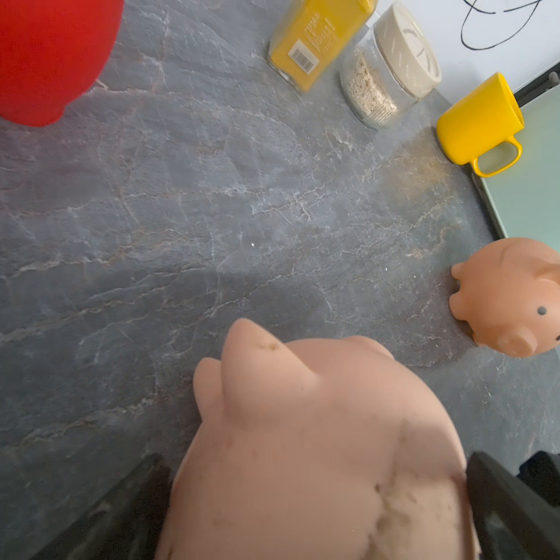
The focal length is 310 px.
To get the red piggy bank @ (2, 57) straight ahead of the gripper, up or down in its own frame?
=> up
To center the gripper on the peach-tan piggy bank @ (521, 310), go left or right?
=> right
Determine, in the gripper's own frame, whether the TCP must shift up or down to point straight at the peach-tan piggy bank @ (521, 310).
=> down
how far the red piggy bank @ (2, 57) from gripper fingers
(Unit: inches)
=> 5.5 in
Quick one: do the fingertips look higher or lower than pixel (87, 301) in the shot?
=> lower
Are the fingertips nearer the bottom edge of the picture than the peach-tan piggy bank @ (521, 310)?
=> yes
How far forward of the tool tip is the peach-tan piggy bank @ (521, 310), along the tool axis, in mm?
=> 180 mm
